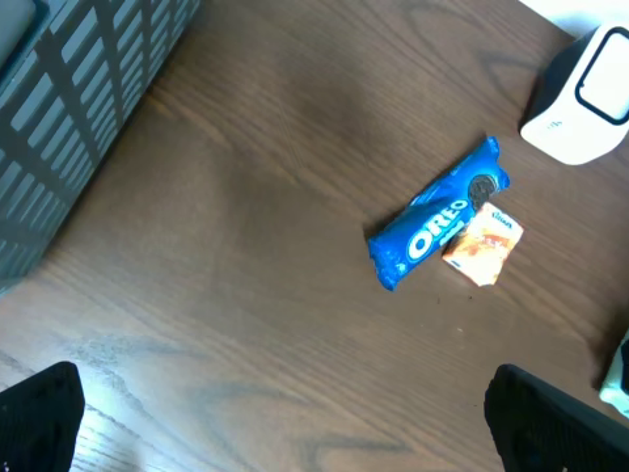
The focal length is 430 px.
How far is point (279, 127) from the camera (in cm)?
42.2
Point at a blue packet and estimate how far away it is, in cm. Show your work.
Position in the image: (443, 207)
Endpoints: (422, 193), (457, 232)
Size in pixels = √((457 − 422)² + (232 − 193)²) = 52 px
Physical size ≈ 5.4 cm
Depth = focal length × physical size ÷ size in pixels = 430 × 5.4 ÷ 52 = 44.7 cm
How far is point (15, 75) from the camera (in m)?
0.154
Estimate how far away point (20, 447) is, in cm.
7.8
